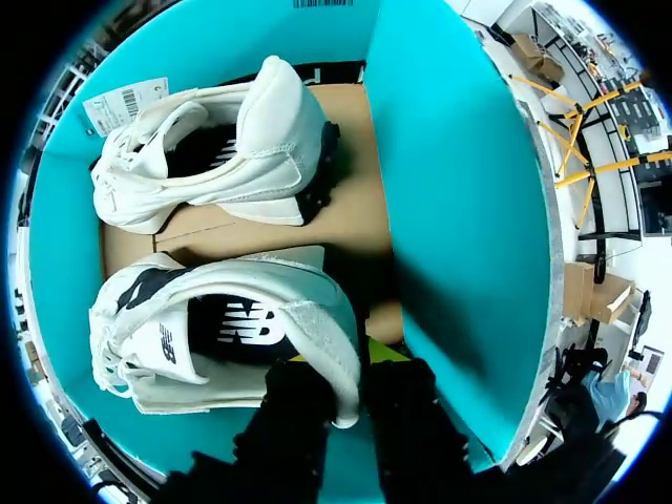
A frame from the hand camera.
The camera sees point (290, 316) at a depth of 7.7 centimeters.
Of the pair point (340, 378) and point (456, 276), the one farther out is point (456, 276).
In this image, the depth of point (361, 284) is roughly 19.1 centimeters.
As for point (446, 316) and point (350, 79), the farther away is point (350, 79).
